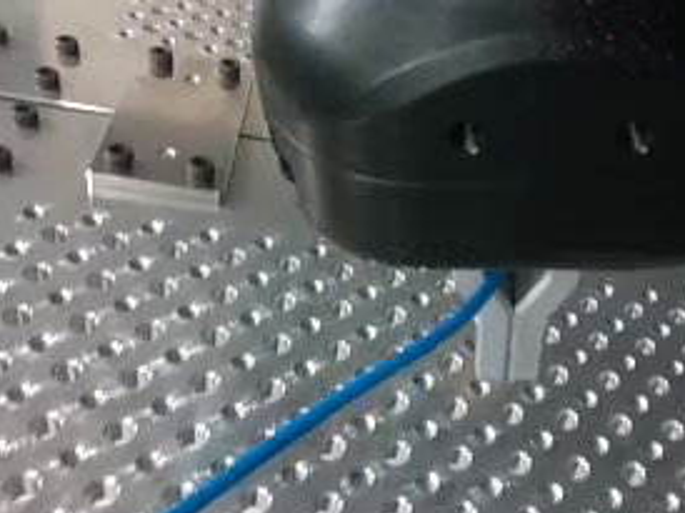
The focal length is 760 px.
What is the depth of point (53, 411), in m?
0.221
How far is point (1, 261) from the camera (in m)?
0.255
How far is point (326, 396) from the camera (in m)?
0.246
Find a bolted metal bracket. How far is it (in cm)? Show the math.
Pixel: (163, 158)
Edges: (113, 117), (235, 144)
Size in pixels = √((235 - 113)² + (144 - 117)²) = 125 px
Physical size ≈ 5.0 cm
Distance = focal length × physical size / size in pixels = 760 × 5.0 / 125 = 30.4 cm
